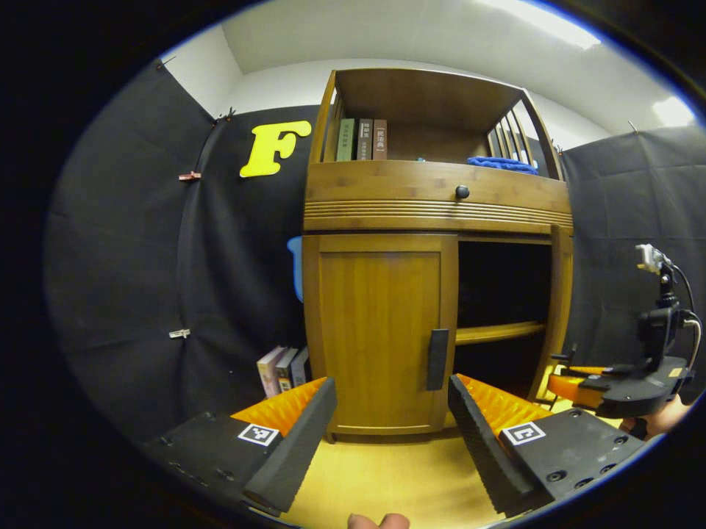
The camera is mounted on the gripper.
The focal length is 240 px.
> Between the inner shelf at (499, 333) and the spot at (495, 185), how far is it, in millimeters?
around 351 mm
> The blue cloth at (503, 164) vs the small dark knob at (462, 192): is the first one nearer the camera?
no
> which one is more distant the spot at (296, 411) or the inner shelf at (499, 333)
the inner shelf at (499, 333)
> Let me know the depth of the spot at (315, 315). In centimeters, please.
around 41.6 cm
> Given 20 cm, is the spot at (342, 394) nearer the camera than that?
no
